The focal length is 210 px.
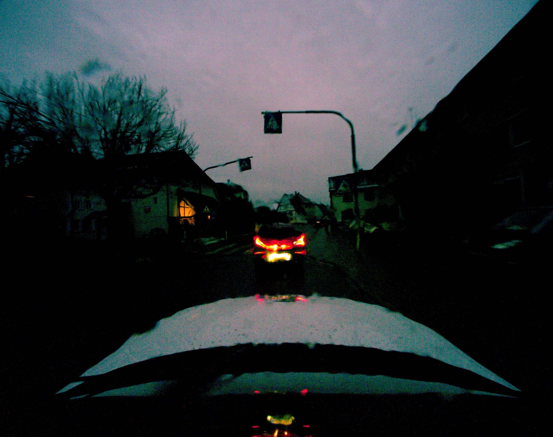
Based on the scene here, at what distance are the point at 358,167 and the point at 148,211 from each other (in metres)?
20.9

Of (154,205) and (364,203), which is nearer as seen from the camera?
(154,205)

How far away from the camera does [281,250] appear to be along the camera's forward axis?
6325 millimetres

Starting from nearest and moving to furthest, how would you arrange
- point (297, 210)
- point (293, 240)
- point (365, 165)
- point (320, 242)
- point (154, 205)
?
point (293, 240)
point (365, 165)
point (320, 242)
point (154, 205)
point (297, 210)

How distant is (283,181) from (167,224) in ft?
60.2

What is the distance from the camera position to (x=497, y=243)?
14.0ft

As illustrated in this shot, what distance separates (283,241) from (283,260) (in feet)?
1.87

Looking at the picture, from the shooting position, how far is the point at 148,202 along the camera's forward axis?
837 inches

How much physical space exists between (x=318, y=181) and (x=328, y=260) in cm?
353

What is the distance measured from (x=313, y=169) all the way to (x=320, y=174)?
383 millimetres

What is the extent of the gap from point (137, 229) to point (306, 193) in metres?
20.3

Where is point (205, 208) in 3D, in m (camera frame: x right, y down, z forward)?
(-6.39, -0.76, 17.58)

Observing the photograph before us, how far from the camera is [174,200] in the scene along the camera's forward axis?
70.8ft

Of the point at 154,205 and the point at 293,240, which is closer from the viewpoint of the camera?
the point at 293,240

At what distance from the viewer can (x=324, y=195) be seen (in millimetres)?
9102

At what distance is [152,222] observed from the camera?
21058 mm

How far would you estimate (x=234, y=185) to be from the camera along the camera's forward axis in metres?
55.6

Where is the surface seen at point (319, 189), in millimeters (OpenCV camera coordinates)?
(1715, -1220, 9148)

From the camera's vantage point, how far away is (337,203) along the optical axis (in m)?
33.6

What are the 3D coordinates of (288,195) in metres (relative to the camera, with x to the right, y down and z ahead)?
(3.03, -7.78, 75.93)

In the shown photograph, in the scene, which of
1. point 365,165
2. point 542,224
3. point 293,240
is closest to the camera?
point 542,224

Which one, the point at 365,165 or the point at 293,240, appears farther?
the point at 365,165

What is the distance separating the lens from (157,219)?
2094 centimetres
